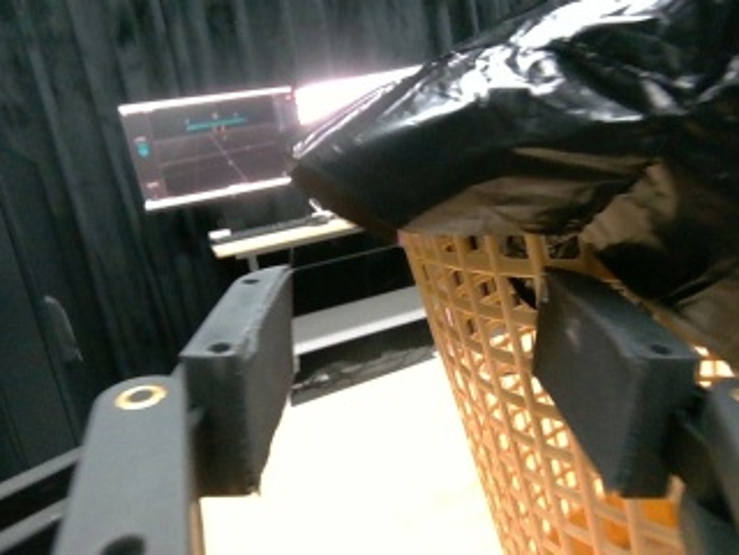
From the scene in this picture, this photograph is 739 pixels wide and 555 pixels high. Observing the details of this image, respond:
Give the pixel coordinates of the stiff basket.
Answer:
[499,382]

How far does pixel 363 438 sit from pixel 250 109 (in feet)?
5.080

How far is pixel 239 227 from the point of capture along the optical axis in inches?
75.25

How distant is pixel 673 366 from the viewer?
6.9 cm

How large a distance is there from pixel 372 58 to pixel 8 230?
59.40 inches

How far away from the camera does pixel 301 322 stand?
1992 mm

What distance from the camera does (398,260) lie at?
7.186 ft

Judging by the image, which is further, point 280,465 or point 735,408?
point 280,465

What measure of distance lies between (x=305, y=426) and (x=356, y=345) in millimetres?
1799

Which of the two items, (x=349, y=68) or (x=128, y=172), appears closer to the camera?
(x=128, y=172)

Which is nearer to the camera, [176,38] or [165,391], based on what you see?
[165,391]

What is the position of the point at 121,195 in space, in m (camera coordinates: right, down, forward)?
(-0.930, -0.307, 1.863)

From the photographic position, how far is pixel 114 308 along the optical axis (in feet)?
6.188

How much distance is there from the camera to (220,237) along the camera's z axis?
1.688m

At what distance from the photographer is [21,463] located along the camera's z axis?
122.5cm

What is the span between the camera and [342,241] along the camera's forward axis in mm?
2097

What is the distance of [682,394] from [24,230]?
5.037 feet

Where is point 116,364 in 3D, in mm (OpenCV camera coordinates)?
(-968, 332, 1903)
